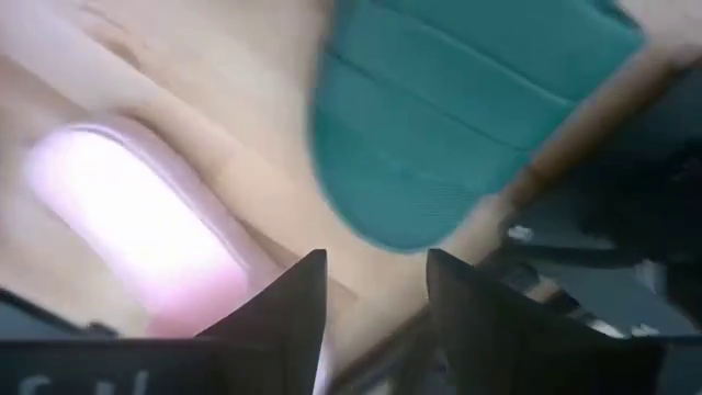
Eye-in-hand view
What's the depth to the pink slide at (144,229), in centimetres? Somewhere near 19.7 centimetres.
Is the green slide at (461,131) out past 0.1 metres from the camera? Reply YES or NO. YES.
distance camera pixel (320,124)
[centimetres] 18.0 centimetres, roughly.
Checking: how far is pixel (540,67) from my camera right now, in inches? Around 5.8 inches.
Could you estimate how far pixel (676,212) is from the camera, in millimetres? That's 137 millimetres.
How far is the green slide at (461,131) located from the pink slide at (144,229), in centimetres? Estimated: 17.6 centimetres.
